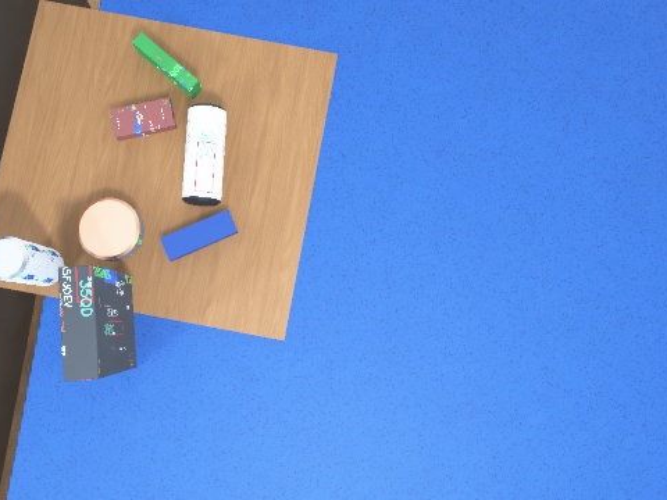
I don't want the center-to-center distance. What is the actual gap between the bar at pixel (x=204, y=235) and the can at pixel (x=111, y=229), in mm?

25

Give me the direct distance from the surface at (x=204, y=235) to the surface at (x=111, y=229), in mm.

125

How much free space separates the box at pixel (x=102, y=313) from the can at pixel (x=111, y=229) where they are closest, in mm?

21

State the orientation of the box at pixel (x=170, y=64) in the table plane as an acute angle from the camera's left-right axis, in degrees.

40

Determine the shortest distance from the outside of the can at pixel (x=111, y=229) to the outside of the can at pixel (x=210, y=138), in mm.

64

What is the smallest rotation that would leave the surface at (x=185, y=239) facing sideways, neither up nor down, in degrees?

90

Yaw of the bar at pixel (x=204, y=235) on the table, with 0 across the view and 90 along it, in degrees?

24

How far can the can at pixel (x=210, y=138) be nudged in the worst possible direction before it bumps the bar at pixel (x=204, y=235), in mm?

11

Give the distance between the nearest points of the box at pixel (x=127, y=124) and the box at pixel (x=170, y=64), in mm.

22

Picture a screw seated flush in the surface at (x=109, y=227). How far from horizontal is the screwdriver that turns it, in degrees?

90

